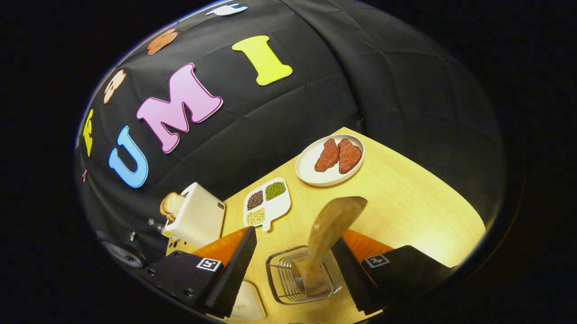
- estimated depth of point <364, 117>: 698 millimeters
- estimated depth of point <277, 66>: 478 millimeters
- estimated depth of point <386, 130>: 647 millimeters
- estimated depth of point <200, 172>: 558 millimeters
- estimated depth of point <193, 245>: 323 millimeters
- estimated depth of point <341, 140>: 413 millimeters
